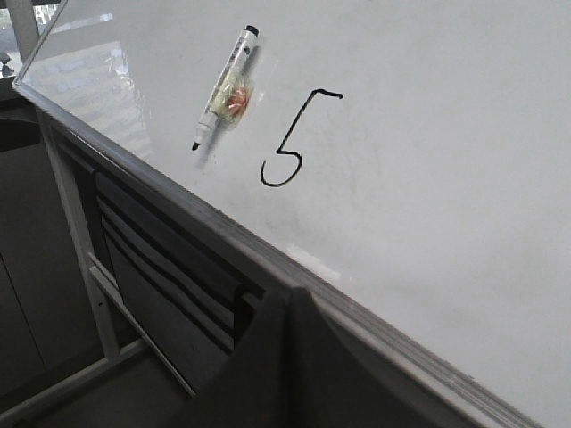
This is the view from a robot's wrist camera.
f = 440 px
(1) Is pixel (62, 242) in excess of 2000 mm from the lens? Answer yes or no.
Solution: No.
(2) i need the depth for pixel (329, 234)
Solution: 323 mm.
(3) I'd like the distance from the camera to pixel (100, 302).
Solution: 1119 mm.
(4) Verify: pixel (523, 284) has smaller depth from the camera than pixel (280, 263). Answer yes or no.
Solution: Yes.
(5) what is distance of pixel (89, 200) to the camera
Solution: 873 mm.
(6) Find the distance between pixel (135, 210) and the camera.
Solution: 646 mm.
